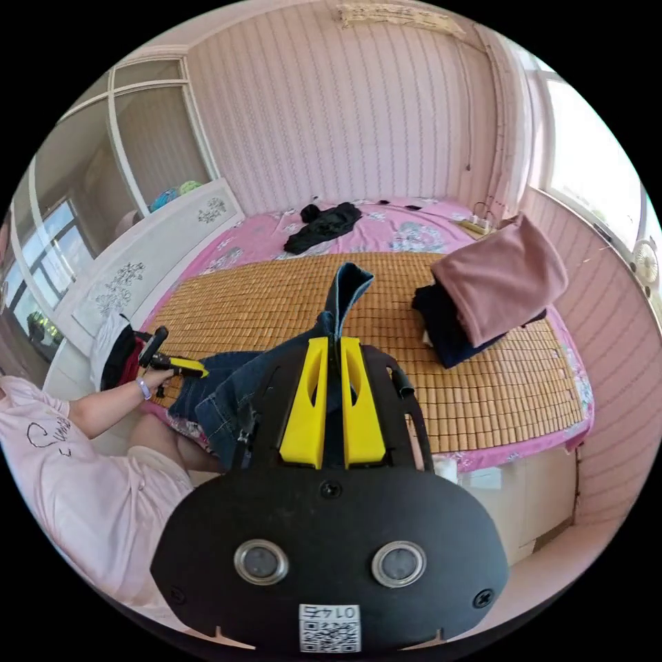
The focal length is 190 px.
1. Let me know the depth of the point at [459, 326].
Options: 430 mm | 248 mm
430 mm
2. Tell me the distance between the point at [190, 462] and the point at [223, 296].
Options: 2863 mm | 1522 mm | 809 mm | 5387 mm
809 mm
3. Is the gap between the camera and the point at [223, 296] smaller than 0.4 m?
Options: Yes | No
No
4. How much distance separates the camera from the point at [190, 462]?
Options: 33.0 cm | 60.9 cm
60.9 cm
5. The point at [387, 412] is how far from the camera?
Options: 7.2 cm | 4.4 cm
7.2 cm
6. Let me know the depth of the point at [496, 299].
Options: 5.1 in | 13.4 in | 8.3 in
13.4 in
